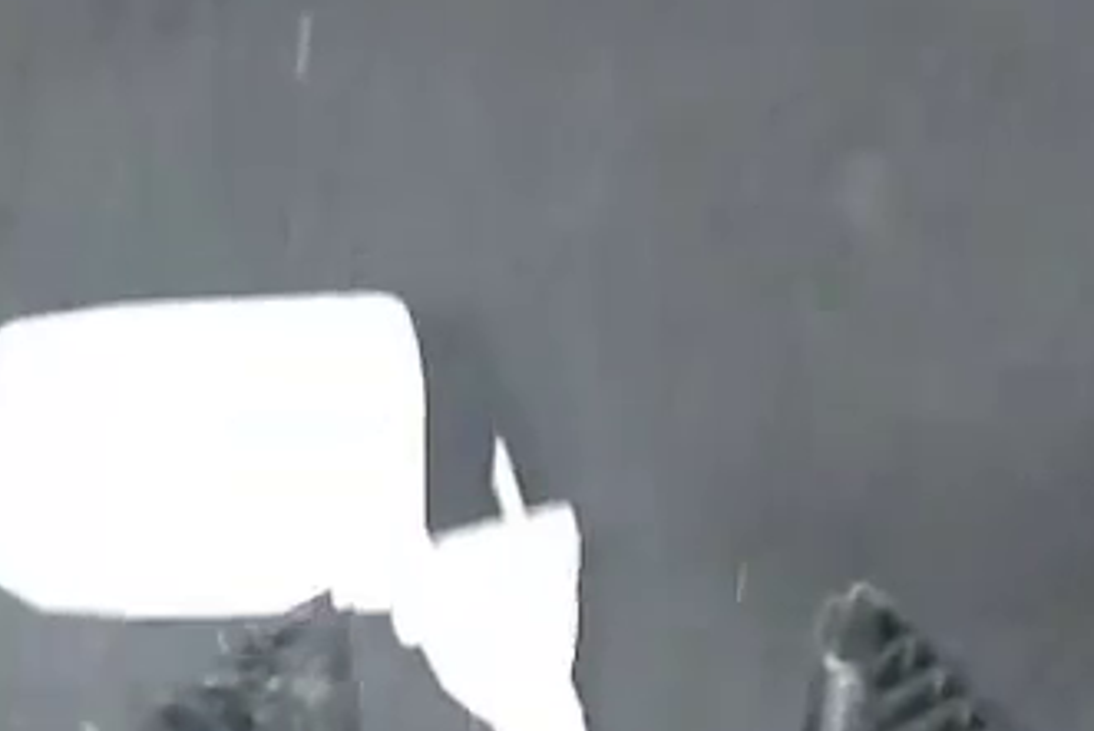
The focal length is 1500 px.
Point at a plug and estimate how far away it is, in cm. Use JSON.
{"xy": [500, 616], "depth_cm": 19.9}
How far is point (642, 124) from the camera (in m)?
0.177
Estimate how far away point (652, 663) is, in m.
0.204
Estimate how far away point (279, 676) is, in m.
0.116
